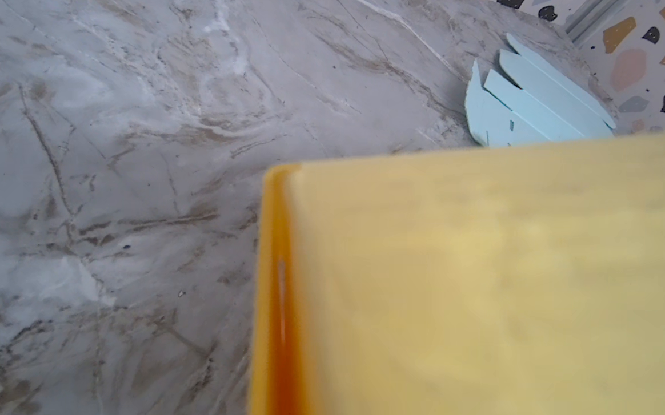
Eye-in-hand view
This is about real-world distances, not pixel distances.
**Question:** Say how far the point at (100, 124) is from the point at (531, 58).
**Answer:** 58.0 cm

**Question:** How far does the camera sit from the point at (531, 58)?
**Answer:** 59.8 cm

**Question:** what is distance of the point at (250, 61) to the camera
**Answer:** 32.5 cm

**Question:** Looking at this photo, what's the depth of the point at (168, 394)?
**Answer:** 17.7 cm

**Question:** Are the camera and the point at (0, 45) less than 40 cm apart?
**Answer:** yes

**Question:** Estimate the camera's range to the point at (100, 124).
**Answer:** 23.1 cm

